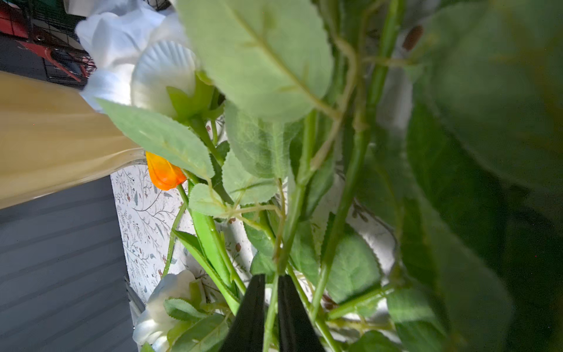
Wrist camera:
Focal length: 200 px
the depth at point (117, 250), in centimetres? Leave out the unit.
53.8

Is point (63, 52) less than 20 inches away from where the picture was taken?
Yes

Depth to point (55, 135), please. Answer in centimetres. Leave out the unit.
14.0

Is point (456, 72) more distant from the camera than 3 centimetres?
Yes

